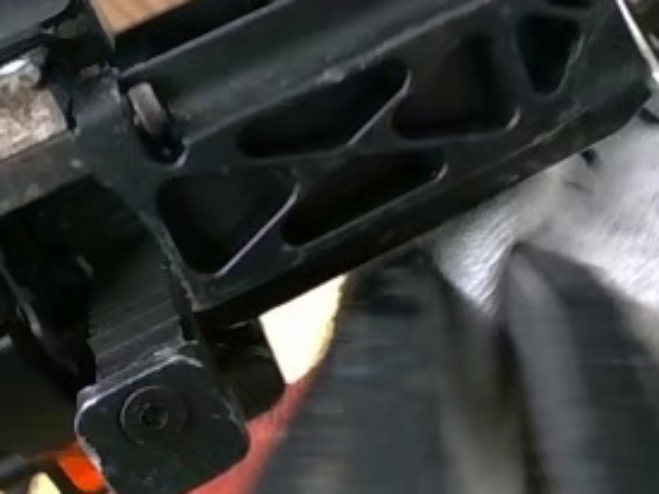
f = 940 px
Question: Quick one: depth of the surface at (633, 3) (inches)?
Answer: 3.6

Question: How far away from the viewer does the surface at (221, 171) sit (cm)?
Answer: 8.9

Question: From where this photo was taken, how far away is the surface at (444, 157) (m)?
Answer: 0.093

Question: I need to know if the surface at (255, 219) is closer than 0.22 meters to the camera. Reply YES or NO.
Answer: YES

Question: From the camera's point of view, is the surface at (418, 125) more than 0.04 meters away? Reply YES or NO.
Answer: YES

